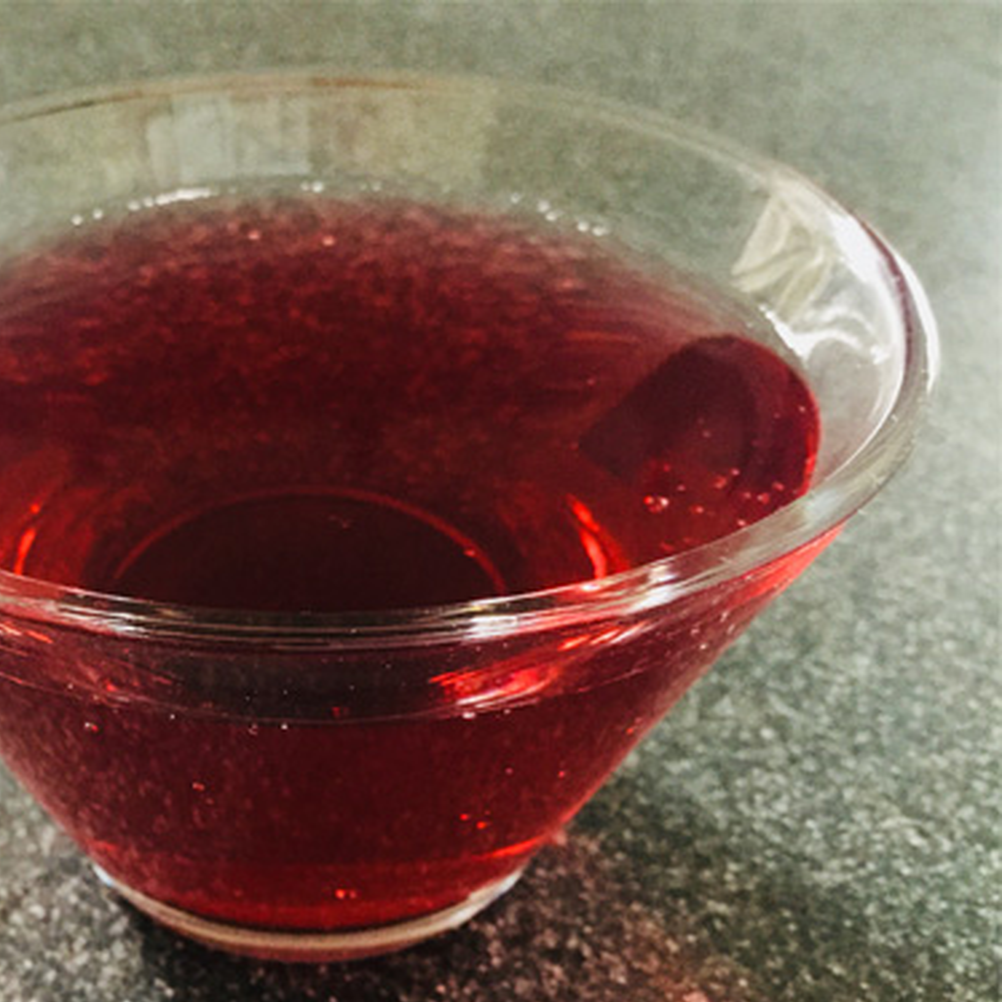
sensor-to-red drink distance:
9.9 inches
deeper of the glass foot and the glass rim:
The glass foot
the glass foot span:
1.6 inches
